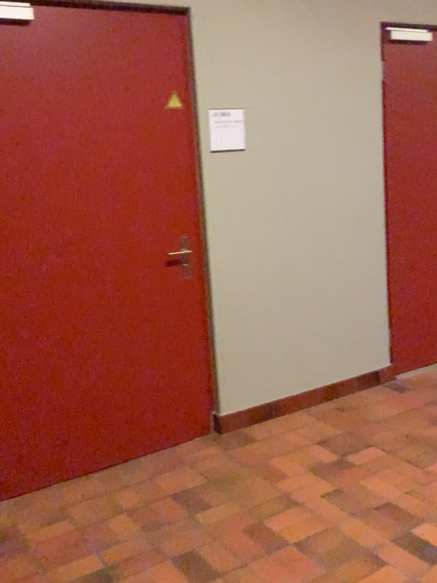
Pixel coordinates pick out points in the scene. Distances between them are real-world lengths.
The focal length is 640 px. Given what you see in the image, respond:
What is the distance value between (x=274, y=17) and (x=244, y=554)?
258 centimetres

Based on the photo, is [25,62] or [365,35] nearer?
[25,62]

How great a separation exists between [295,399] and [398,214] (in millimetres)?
1336

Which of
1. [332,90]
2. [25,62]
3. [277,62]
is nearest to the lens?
[25,62]

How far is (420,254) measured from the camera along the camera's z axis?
4.20m

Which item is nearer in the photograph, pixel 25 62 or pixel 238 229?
pixel 25 62

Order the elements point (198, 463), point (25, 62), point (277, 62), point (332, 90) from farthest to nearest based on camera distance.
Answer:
point (332, 90), point (277, 62), point (198, 463), point (25, 62)

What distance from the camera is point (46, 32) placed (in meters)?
2.77

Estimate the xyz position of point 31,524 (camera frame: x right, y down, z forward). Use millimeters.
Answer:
(-766, 952, 2725)

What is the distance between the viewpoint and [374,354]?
407 centimetres

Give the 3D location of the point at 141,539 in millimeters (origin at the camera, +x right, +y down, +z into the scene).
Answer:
(-299, 956, 2565)

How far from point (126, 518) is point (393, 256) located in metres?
2.30

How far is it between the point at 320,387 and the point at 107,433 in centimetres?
133

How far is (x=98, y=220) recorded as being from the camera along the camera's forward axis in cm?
303

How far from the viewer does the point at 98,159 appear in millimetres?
2983

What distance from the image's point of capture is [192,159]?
127 inches

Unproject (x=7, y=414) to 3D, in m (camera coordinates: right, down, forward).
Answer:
(-0.94, 0.55, 2.93)

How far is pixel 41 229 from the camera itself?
2.90 m

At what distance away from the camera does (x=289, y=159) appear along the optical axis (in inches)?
139

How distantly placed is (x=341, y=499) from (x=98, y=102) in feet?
6.73

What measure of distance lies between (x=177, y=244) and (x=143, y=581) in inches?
61.9

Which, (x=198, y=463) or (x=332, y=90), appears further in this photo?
(x=332, y=90)

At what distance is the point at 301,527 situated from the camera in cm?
256
